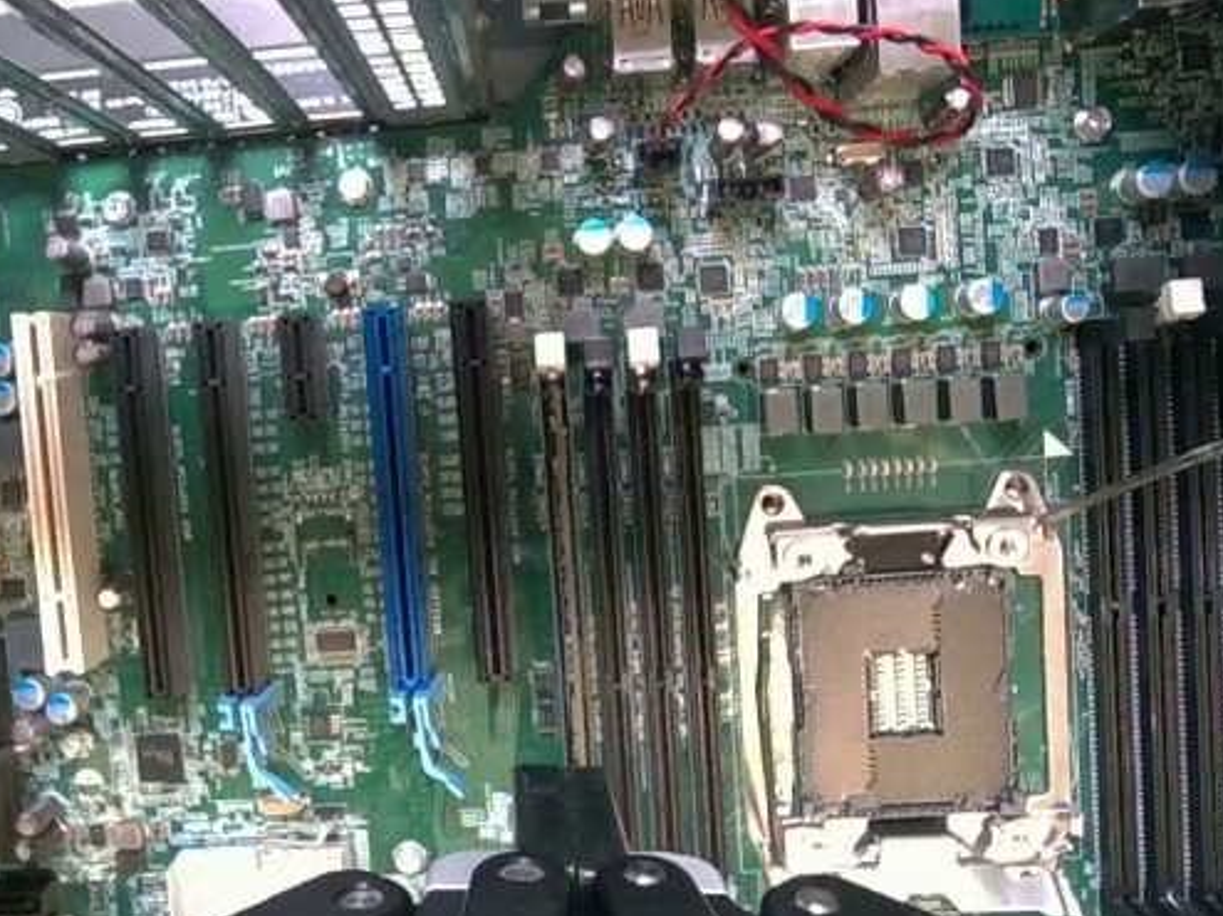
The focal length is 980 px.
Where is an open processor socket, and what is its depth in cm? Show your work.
Pixel: (907, 691)
Endpoints: (744, 709), (1068, 692)
Apparent span = sqrt((1068 - 744)^2 + (709 - 692)^2) = 324 px
Physical span: about 7.6 cm
Distance from the camera = focal length * physical span / apparent span = 980 * 7.6 / 324 = 23.0 cm
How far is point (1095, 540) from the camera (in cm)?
22.4
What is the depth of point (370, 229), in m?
0.234
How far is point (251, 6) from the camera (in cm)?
15.9
